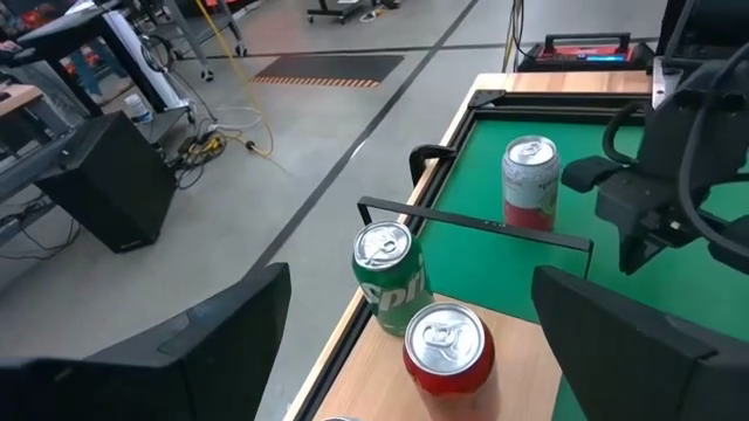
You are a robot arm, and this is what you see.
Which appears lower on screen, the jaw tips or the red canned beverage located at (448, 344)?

The red canned beverage located at (448, 344).

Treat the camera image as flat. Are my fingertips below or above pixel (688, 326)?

Above.

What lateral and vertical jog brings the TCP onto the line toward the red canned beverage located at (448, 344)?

Right by 1.4 in; down by 4.4 in.

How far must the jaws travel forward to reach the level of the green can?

Roughly 7.5 in.

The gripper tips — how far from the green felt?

Roughly 15.8 in.

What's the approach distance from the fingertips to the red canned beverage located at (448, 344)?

Roughly 4.4 in.

